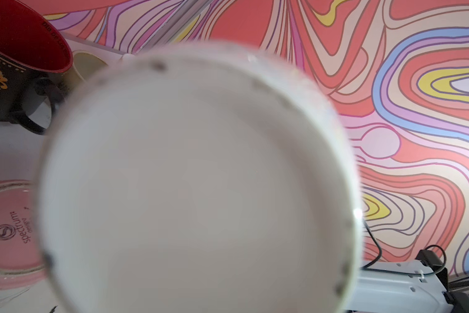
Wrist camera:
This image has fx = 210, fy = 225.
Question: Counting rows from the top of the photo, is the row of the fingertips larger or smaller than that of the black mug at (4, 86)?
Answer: larger

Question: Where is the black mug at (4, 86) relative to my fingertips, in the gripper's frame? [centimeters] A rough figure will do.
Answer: left: 29 cm / up: 5 cm / forward: 21 cm

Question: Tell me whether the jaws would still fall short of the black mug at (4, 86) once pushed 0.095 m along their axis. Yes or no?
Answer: yes

